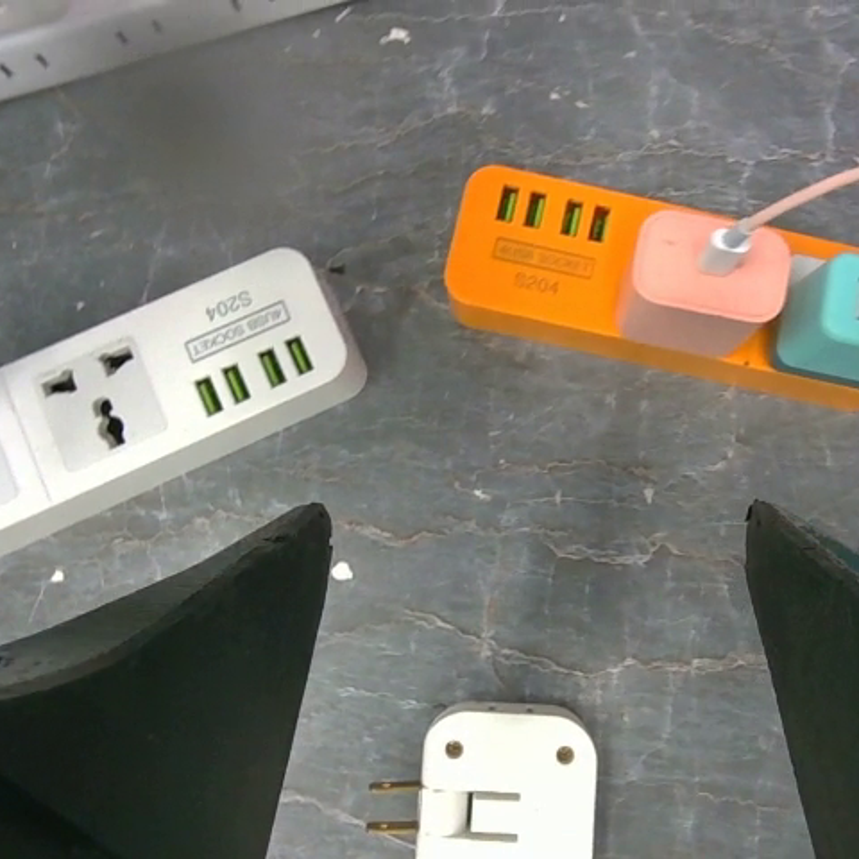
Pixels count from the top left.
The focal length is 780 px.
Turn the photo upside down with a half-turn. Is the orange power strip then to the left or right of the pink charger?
right
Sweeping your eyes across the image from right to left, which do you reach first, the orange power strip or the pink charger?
the pink charger
